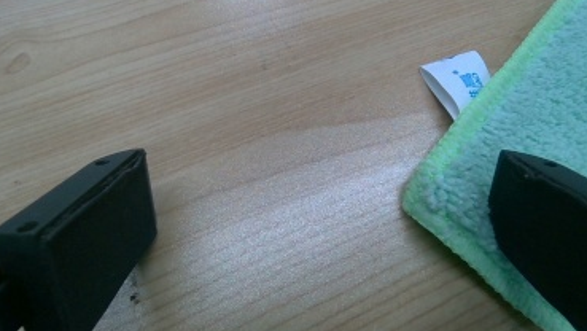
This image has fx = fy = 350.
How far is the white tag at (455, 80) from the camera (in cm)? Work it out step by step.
Physical span ≈ 2.0 cm
Edge pixels: (434, 95), (483, 62)
Apparent span = √((483 - 434)² + (95 - 62)²) = 59 px
Depth = focal length · physical span / apparent span = 350 · 2.0 / 59 = 11.9 cm
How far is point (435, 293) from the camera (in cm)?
9.0
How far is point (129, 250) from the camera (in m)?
0.075
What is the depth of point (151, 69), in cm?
11.7
